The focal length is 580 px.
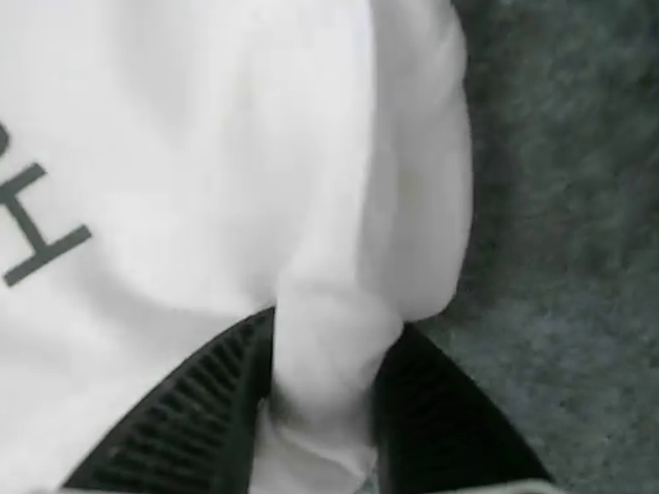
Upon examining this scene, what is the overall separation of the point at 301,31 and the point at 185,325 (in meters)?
0.062

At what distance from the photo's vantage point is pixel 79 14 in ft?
0.312

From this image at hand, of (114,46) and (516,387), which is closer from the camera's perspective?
(114,46)

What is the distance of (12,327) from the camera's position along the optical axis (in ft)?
0.398

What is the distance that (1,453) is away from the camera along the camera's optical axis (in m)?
0.137

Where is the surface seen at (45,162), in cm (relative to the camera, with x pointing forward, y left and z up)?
(10.7, 5.2, 1.5)

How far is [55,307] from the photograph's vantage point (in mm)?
118

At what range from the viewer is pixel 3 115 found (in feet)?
0.340

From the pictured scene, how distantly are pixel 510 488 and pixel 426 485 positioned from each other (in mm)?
12

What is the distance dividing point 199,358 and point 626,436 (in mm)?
91

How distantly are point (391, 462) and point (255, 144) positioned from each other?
0.057 m

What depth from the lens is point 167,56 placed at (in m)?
0.097

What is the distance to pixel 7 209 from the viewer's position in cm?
11.1

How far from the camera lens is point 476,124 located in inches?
3.81

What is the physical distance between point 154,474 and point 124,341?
4.1cm

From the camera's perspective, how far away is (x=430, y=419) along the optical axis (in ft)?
0.311

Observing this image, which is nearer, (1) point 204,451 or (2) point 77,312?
(1) point 204,451

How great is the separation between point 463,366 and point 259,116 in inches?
2.54

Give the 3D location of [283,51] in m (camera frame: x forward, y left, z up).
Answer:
(0.094, 0.007, 0.031)

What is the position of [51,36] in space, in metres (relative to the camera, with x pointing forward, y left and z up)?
(0.097, 0.046, 0.035)
